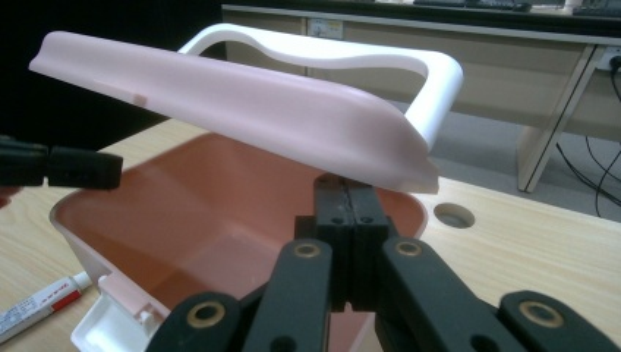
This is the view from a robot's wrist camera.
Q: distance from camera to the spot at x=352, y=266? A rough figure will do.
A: 8 cm
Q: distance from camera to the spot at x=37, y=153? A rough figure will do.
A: 19 cm
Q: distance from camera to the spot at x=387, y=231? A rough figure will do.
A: 8 cm
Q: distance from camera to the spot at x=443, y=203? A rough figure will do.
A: 42 cm
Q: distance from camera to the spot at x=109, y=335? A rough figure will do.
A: 16 cm
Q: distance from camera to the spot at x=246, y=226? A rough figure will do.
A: 36 cm
